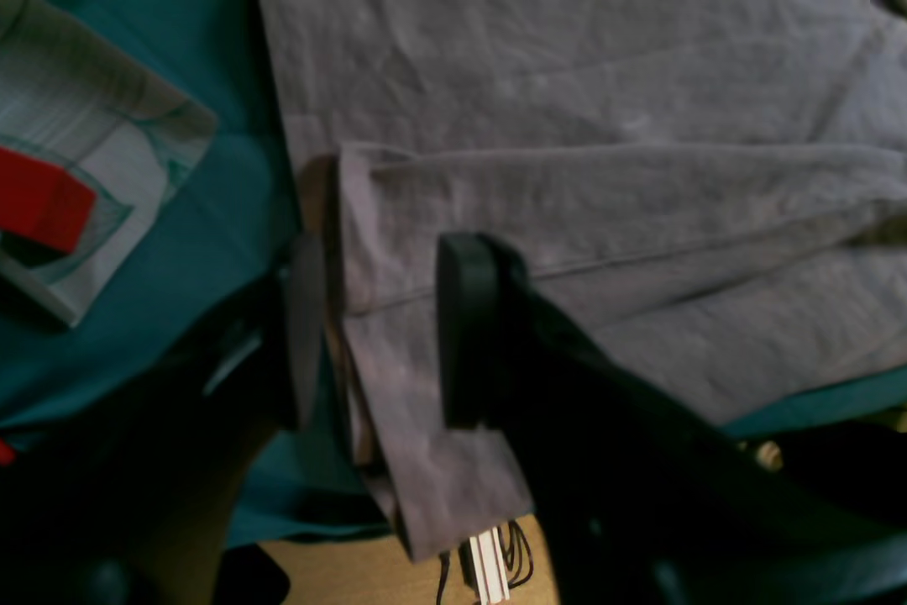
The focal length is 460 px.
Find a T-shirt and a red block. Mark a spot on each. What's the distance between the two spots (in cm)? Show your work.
T-shirt: pixel (605, 127), depth ≈ 22.8 cm
Red block: pixel (26, 197), depth ≈ 17.2 cm
Offset across the image ≈ 25.0 cm
Depth offset = 22.8 - 17.2 = 5.6 cm
Straight-line distance = sqrt(offset across the image^2 + depth offset^2) = sqrt(25.0^2 + 5.6^2) = 25.6 cm
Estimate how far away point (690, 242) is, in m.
0.227
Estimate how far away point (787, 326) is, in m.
0.223
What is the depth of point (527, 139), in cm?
22.3
